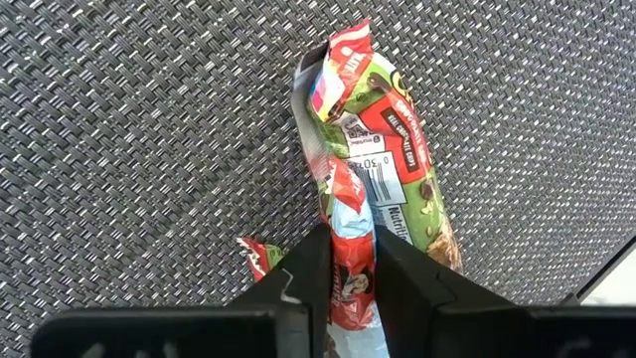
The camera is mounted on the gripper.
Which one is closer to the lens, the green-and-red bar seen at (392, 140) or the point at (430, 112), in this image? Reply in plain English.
The green-and-red bar seen at (392, 140) is closest.
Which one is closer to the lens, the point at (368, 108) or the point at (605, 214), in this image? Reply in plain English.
The point at (368, 108) is closest.
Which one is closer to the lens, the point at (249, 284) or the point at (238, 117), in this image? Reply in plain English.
The point at (238, 117) is closest.
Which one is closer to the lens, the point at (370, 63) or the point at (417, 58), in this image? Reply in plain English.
The point at (370, 63) is closest.
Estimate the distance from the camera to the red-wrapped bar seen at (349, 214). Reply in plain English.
The camera is 89mm from the red-wrapped bar seen at (349, 214).
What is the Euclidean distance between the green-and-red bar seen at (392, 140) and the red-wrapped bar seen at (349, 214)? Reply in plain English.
Around 27mm.
